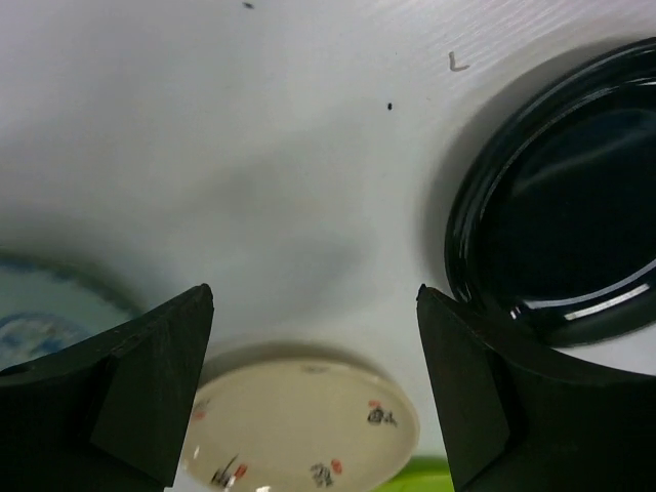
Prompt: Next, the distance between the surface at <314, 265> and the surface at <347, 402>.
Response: roughly 10.5 centimetres

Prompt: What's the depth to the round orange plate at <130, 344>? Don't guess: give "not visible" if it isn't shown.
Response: not visible

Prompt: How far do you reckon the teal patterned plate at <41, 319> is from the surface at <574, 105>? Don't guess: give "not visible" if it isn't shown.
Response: roughly 26.2 centimetres

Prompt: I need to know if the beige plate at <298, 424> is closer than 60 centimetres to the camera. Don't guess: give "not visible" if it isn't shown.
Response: yep

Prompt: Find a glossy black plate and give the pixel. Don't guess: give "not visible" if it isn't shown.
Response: <574, 227>

